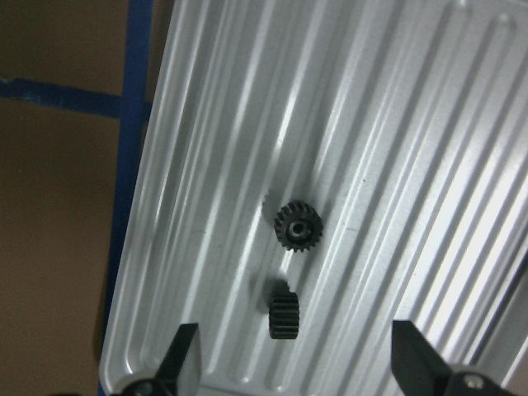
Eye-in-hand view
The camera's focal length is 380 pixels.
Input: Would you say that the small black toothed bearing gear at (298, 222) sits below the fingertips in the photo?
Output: No.
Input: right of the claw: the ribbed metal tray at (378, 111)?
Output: Yes
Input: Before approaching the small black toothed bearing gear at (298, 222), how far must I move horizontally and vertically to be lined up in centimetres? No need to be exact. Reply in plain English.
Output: In the wrist camera view, aligning the jaws with the small black toothed bearing gear at (298, 222) takes a move of 0cm to the right and 5cm up.
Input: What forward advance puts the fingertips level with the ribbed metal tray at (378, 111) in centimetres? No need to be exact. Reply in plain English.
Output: Looking down the gripper's axis, the fingertips are behind the ribbed metal tray at (378, 111) by 2cm.
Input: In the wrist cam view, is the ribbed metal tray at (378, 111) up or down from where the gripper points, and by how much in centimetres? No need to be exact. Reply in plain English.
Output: To line the gripper up with the ribbed metal tray at (378, 111) in its own frame, it must move 9cm up.
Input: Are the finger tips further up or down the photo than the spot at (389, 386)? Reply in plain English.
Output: The finger tips are further up in the photo.
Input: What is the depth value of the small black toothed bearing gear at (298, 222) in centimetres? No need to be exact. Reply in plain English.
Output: The small black toothed bearing gear at (298, 222) appears at a camera distance of 17cm.
